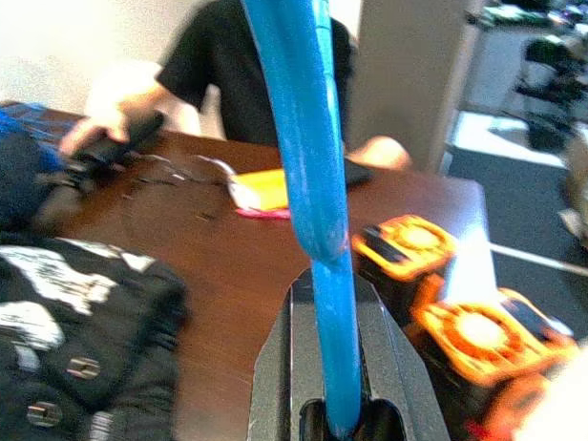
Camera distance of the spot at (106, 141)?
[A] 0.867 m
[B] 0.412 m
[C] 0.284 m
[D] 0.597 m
[D] 0.597 m
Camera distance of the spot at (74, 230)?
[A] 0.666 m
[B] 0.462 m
[B] 0.462 m
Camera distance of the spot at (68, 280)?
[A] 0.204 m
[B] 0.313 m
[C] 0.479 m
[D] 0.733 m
[B] 0.313 m
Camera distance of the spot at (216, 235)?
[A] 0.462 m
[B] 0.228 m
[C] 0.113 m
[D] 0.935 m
[A] 0.462 m
